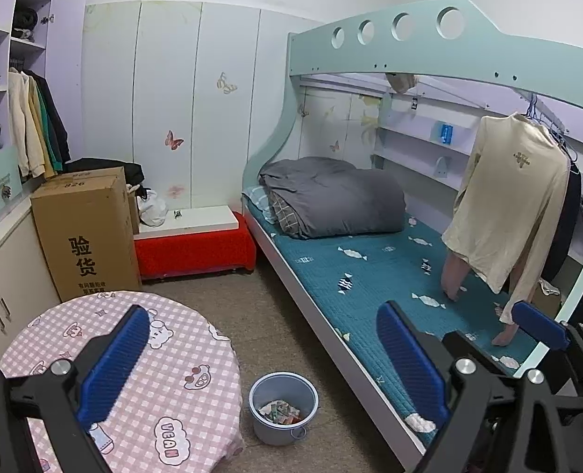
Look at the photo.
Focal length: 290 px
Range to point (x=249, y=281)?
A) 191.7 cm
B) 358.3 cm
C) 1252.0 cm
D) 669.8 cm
A) 191.7 cm

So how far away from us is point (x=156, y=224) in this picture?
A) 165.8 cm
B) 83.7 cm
A) 165.8 cm

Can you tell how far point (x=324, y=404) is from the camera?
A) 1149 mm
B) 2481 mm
A) 1149 mm

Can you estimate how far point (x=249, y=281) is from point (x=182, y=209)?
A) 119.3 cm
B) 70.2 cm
B) 70.2 cm

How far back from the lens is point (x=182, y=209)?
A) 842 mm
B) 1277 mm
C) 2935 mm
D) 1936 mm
D) 1936 mm

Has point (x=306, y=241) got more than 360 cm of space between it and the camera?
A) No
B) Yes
A) No

